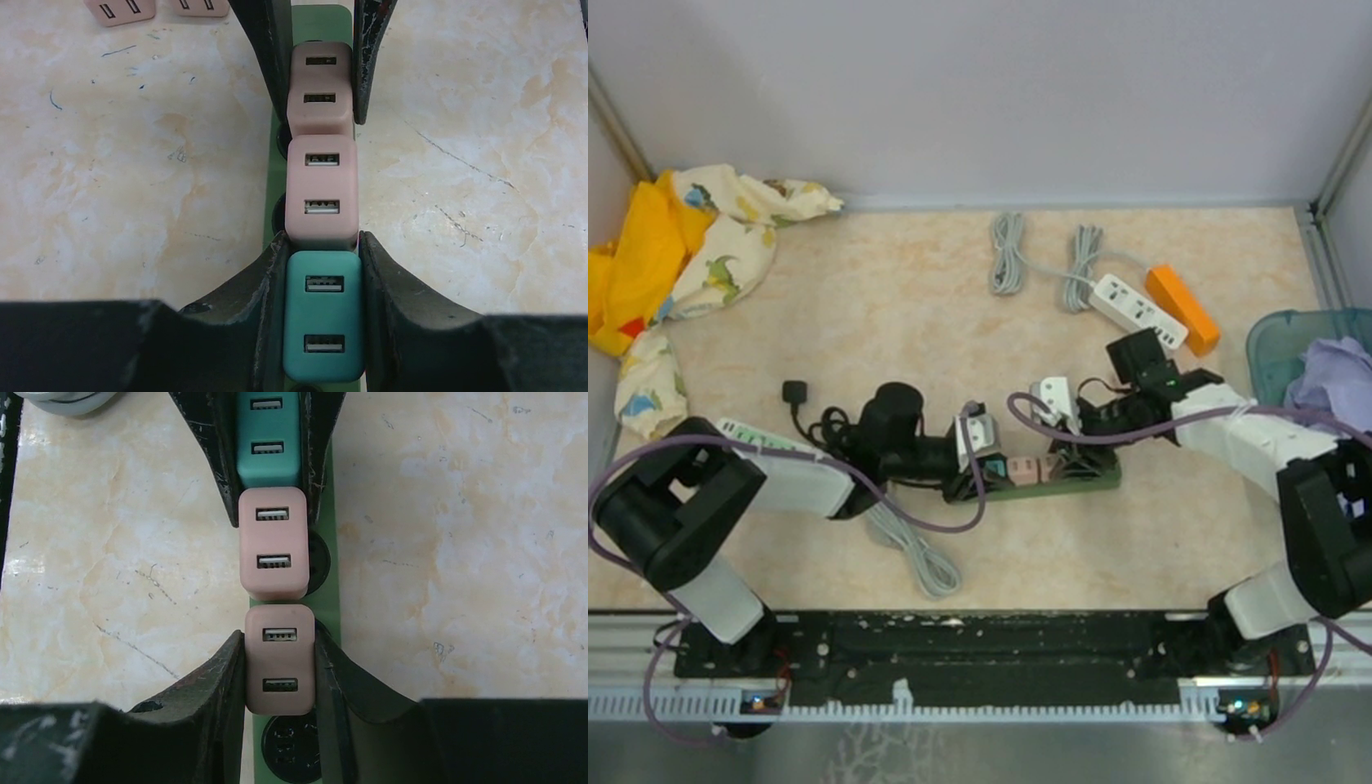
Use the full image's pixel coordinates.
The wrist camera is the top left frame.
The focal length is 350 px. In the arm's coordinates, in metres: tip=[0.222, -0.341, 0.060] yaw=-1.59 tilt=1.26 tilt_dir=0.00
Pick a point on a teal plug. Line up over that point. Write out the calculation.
Teal plug: pixel (324, 314)
Where the gripper would land: (325, 242)
Gap right in the picture ≈ 0.002 m
Gap up in the picture ≈ -0.031 m
Picture right, in the arm's axes = (cos(yaw), sin(yaw)) = (cos(-1.59), sin(-1.59)) = (-0.019, -1.000)
Picture up, in the arm's axes = (-sin(yaw), cos(yaw)) = (1.000, -0.019)
Move = gap right * picture right + gap up * picture up = 0.002 * (-0.019, -1.000) + (-0.031) * (1.000, -0.019) = (-0.031, -0.001) m
Goal = tip + move = (0.222, -0.341) + (-0.031, -0.001) = (0.191, -0.342) m
Length of the move = sqrt((-0.031)^2 + (-0.001)^2) = 0.031 m
Lined up before moving (within 0.02 m)? 0.031 >= 0.02, so no
